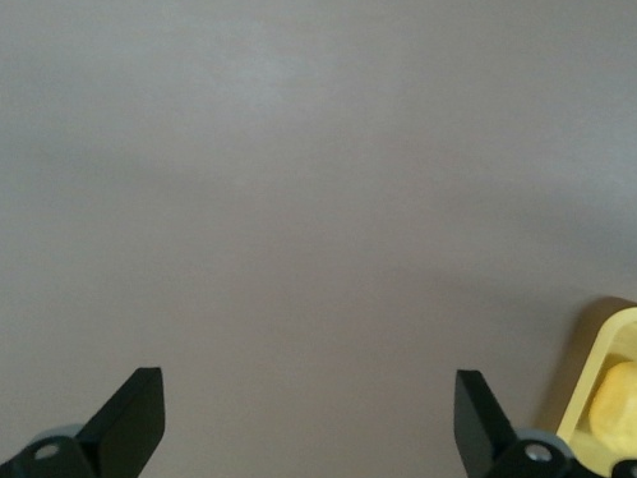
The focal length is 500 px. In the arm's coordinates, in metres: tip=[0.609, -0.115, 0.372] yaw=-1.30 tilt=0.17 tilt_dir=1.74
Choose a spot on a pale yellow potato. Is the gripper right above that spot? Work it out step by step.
Pale yellow potato: pixel (631, 410)
Spot straight below the gripper: (391, 249)
Gap right in the image ~ 0.229 m
Gap up in the image ~ -0.149 m
Image right, in the arm's axes = (cos(yaw), sin(yaw)) = (cos(-1.30), sin(-1.30)) = (0.267, -0.964)
Image up, in the arm's axes = (-sin(yaw), cos(yaw)) = (0.964, 0.267)
Move = gap right * image right + gap up * image up = 0.229 * (0.267, -0.964) + (-0.149) * (0.964, 0.267) = (-0.082, -0.261) m
New position = tip + move = (0.609, -0.115) + (-0.082, -0.261) = (0.527, -0.376) m
Distance to move = sqrt((-0.082)**2 + (-0.261)**2) = 0.274 m
Lined up (within 0.02 m)? 0.274 >= 0.02, so no
